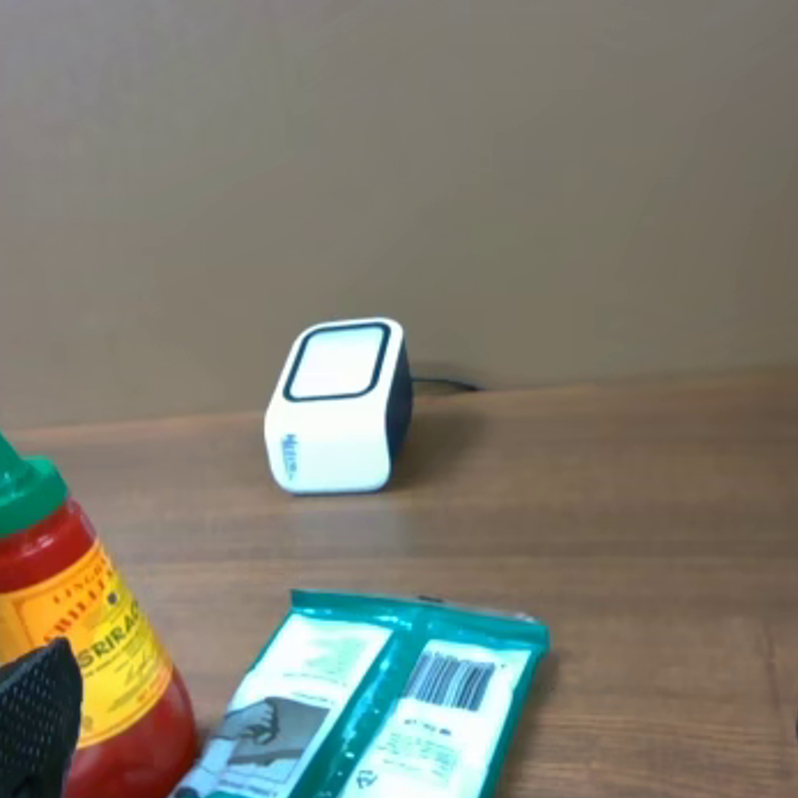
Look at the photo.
Input: left/right distance from the fingertips to the pale green packet
Output: Left: 0.034 m
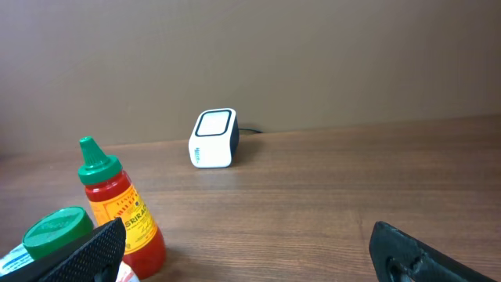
Input: left/right distance from the fingertips to the bottle at column 115, row 200
Output: Left: 0.139 m
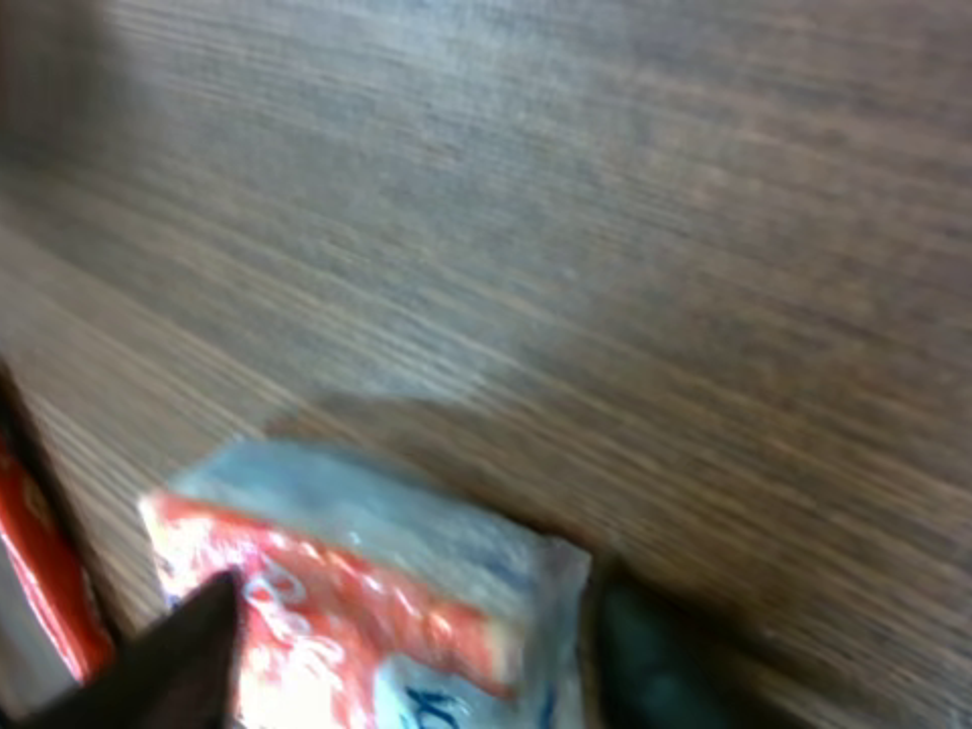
Input: left/right distance from the fingertips to the red-orange packet
Output: Left: 0.115 m
